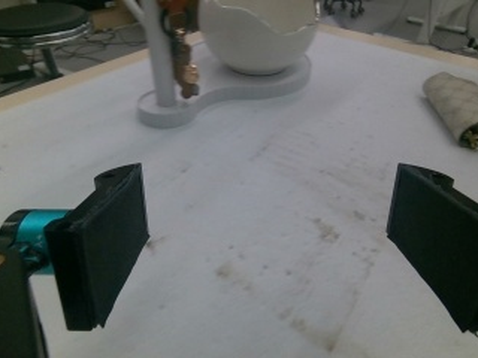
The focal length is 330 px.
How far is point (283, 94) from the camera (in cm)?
37.2
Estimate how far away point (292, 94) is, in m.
0.378
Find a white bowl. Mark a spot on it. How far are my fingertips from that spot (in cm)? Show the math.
Where the fingertips would meet: pixel (266, 200), depth ≈ 11.4 cm
White bowl: pixel (257, 32), depth ≈ 31.9 cm
Forward = object depth - fingertip depth = 31.9 - 11.4 = 20.5 cm
Right of the fingertips ≈ 0.9 cm
Down from the fingertips ≈ -15.3 cm
Straight-line distance = sqrt(forward^2 + right^2 + down^2) = sqrt(20.5^2 + 0.9^2 + (-15.3)^2) = 25.6 cm
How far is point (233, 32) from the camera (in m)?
0.326
